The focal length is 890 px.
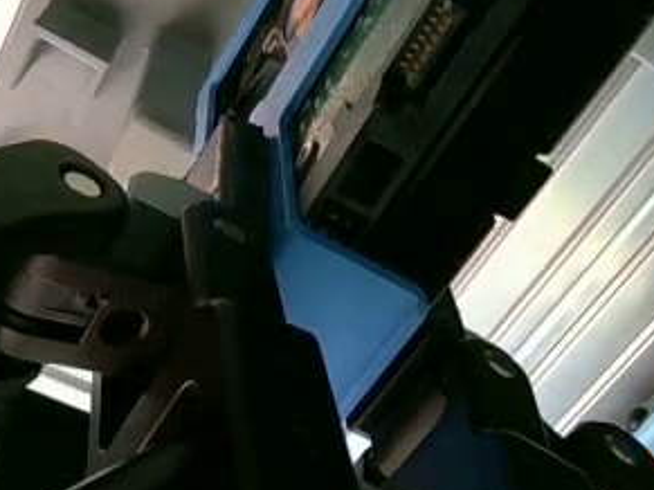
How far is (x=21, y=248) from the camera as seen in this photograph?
0.313ft

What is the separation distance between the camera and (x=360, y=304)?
13.5 cm

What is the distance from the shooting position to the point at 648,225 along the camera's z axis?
51.2 centimetres

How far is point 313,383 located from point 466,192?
0.173 ft

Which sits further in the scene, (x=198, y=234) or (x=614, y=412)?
(x=614, y=412)

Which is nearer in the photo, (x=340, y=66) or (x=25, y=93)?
(x=340, y=66)

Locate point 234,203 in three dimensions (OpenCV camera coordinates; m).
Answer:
(-0.013, -0.006, 0.129)

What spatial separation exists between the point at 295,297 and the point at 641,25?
6.1 centimetres

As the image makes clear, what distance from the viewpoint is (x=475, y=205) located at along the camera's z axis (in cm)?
13.5

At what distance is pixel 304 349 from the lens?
96 mm

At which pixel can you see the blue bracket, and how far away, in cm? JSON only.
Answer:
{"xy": [322, 300], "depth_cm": 13.4}

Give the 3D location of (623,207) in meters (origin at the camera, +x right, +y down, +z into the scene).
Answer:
(0.162, -0.020, 0.505)

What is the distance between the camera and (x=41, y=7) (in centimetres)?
42.2

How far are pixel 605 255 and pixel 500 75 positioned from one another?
41.4cm

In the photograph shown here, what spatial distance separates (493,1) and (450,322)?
47mm

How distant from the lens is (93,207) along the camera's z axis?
0.341ft

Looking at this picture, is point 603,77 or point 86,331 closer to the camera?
point 86,331

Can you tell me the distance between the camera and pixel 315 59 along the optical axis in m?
0.160
